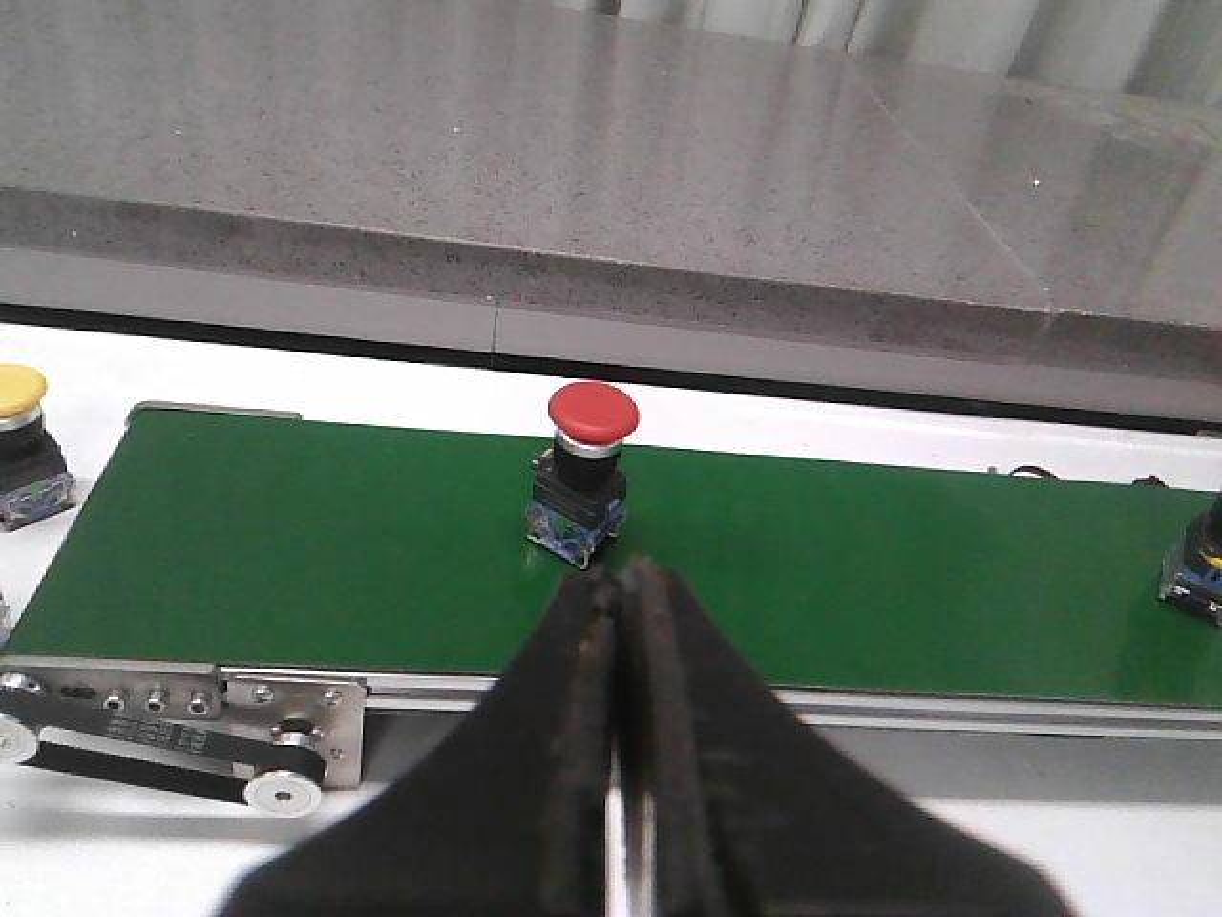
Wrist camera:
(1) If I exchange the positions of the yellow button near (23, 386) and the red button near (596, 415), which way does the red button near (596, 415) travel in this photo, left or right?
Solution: Left.
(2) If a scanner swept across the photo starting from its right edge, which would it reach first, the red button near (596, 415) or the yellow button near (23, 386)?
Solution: The red button.
